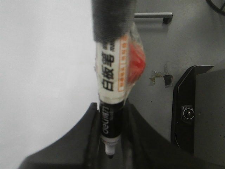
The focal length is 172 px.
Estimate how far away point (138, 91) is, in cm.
110.1
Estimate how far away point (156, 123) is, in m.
1.015
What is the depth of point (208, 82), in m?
0.724
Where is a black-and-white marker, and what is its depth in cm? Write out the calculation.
Position in the image: (111, 102)
Opposite edges: (96, 79), (140, 76)
Apparent span = √((140 − 96)² + (79 − 76)²) = 44 px
True span ≈ 2.9 cm
Distance from the camera = focal length × true span ÷ apparent span = 172 × 2.9 ÷ 44 = 11.3 cm
